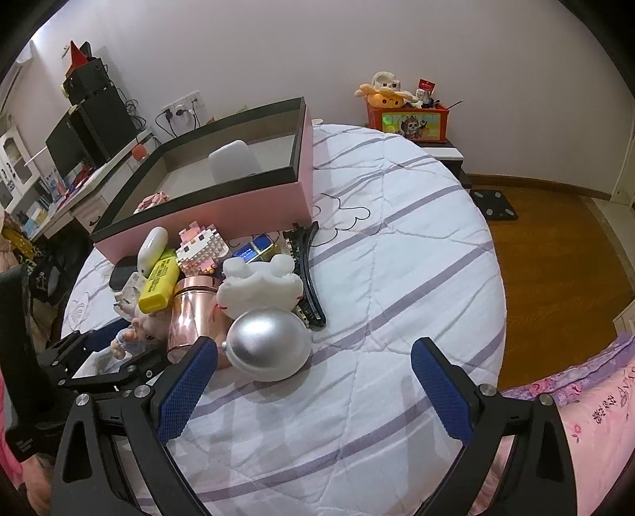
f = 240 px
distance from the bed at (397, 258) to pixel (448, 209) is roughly 7.8 cm
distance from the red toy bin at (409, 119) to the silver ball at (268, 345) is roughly 100.5 cm
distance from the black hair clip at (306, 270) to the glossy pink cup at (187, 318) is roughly 8.7 cm
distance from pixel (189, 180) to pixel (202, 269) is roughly 22.9 cm
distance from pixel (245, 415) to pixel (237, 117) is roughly 40.3 cm
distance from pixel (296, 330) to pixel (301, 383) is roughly 3.6 cm
